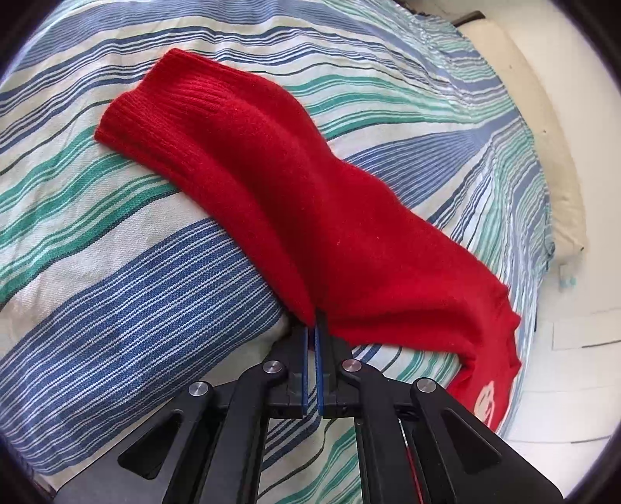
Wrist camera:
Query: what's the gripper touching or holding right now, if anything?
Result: Seems to be pinching the red fabric
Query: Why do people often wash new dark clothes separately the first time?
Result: Loose dye can bleed and stain other clothes.
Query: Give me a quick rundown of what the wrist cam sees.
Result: A red knit garment with a ribbed end lies across a surface covered in wavy blue, green and white striped fabric. Black gripper jaws come in from the bottom edge, with their tips at the garment. Part of a pale floor shows on the right.
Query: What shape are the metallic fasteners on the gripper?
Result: Small and round
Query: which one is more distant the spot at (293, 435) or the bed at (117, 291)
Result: The spot at (293, 435)
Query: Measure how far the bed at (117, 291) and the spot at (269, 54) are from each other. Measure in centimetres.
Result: Approximately 16.4 centimetres
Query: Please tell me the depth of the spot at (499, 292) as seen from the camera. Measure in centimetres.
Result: Approximately 24.4 centimetres
